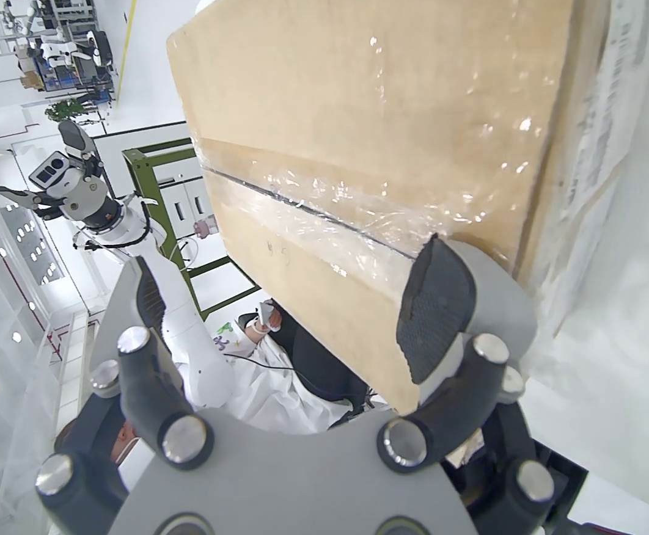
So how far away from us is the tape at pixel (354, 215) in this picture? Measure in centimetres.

~14.0 centimetres

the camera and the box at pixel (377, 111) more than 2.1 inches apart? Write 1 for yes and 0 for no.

1

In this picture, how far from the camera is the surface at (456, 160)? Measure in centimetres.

~8.5 centimetres

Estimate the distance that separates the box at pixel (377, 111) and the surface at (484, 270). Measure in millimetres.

~66 millimetres

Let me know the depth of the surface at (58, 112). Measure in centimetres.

~443.0 centimetres

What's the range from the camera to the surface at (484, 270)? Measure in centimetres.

~8.4 centimetres

